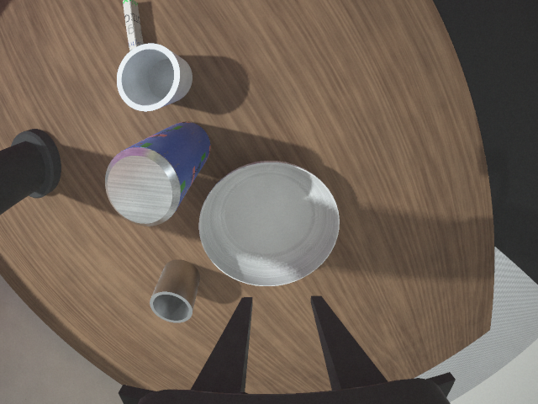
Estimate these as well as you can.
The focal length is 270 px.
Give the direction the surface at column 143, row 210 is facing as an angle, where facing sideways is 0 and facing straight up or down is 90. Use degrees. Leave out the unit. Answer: 90
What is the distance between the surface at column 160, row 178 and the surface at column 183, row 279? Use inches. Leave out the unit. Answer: 7
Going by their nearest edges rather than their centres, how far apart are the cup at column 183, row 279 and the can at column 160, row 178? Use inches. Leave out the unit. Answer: 5
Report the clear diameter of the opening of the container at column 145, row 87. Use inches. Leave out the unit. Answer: 2
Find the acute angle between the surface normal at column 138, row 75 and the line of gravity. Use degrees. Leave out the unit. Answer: 87
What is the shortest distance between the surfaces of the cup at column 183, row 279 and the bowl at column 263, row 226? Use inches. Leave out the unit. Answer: 2
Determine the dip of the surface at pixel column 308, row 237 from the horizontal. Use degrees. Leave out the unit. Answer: 35
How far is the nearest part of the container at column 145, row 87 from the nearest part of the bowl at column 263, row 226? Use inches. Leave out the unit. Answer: 3
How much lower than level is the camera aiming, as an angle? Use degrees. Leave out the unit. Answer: 66
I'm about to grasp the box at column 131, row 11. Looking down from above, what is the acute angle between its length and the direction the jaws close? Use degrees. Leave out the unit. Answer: 82
